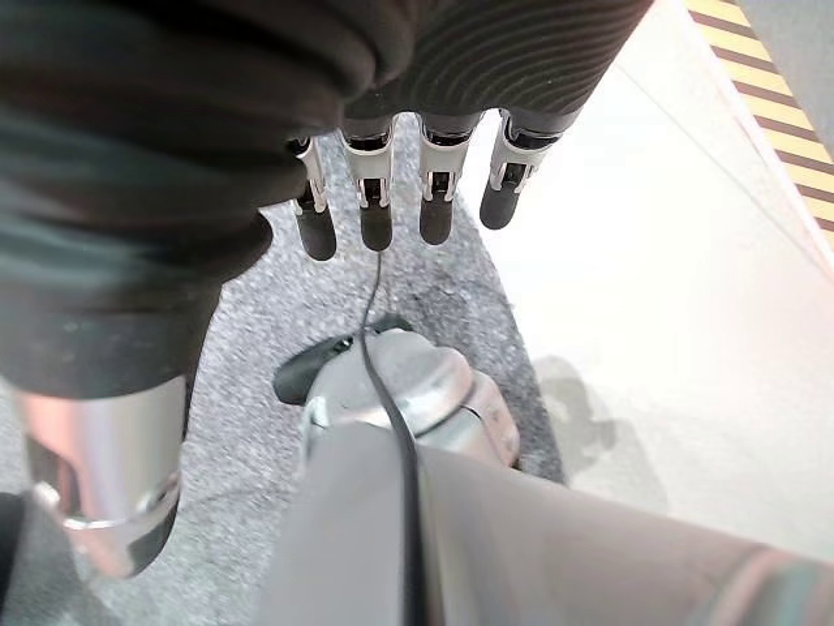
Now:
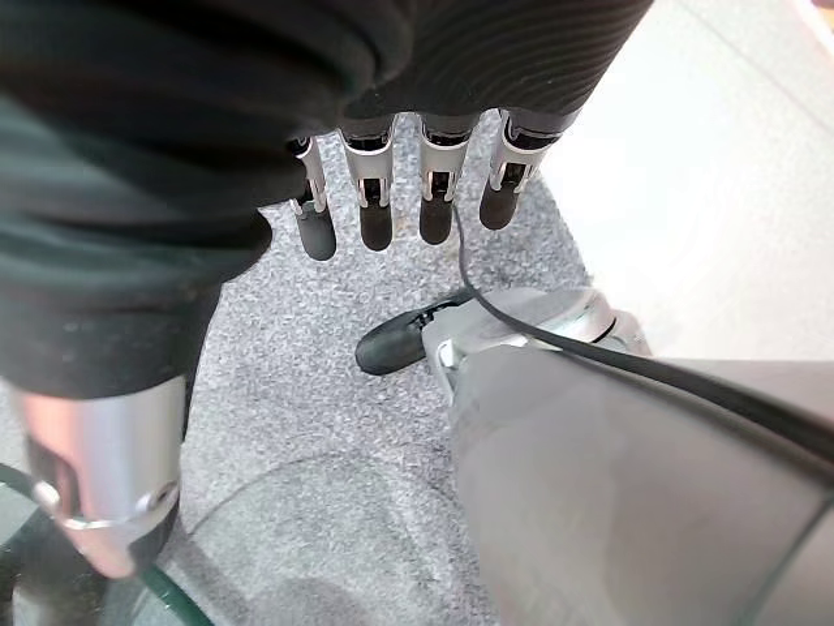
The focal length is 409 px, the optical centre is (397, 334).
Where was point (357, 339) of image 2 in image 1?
[276, 366]
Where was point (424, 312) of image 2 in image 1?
[344, 339]
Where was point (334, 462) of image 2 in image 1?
[249, 499]
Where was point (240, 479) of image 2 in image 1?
hidden
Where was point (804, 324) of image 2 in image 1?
[706, 350]
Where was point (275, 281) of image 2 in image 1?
hidden
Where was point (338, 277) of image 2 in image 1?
[255, 300]
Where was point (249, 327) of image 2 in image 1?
hidden
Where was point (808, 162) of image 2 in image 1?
[711, 198]
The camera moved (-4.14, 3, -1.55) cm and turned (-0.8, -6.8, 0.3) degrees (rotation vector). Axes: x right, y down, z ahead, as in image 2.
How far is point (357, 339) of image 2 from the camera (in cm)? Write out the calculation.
In image 1: (276, 366)
Lens distortion: small
Corrected for the turn = (276, 366) rotated by (0.8, 6.8, -0.3) degrees = (327, 360)
Shift in x = 327 - 357 = -30 px
Pixels from centre = 327 - 397 = -70 px
Depth = (focal length * move right - pixels from centre * move ahead) / shift = (409 * (-4.14) - (-70) * (-1.55)) / (-30) = (-1693.26 - 108.5) / (-30) = -1801.76 / (-30) = 60.1 cm
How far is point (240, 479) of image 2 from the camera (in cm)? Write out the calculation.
In image 1: hidden, so can't triangulate
Depth: about 61.4 cm
